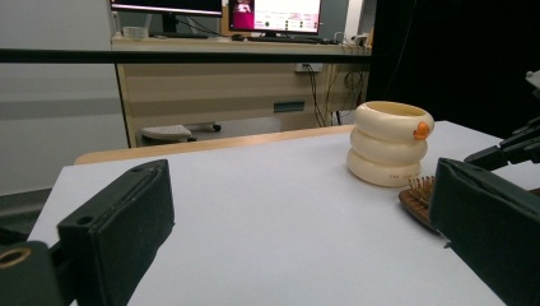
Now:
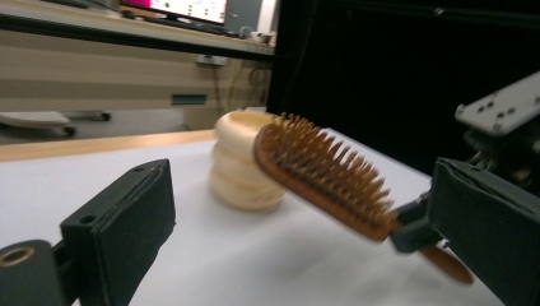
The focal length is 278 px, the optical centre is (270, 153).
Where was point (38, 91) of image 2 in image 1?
[175, 108]
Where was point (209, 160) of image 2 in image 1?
[337, 149]
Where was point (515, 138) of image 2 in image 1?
moved
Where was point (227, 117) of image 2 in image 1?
[364, 106]
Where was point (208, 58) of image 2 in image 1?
[305, 66]
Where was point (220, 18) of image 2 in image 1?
[314, 28]
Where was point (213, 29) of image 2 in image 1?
[308, 39]
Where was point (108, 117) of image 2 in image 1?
[219, 128]
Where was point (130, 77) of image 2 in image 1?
[240, 90]
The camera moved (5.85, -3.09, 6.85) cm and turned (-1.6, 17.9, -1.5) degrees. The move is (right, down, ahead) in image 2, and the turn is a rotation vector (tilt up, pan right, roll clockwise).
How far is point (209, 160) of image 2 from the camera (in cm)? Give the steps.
Same point in image 1: (337, 149)
Lens distortion: small
With the camera's turn undone = (337, 149) rotated by (1.6, -17.9, 1.5) degrees = (249, 142)
Shift in x = 249 − 209 = 40 px
Pixels from centre = 249 − 270 = -21 px
Depth = (focal length × move right − pixels from centre × move ahead) ÷ shift = (278 × 5.85 − (-21) × 6.85) ÷ 40 = (1626.3 − (-143.85)) ÷ 40 = 1770.15 ÷ 40 = 44.3 cm
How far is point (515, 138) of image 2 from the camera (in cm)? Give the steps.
Same point in image 1: it moved, so can't triangulate
Estimated depth ≈ 20.3 cm
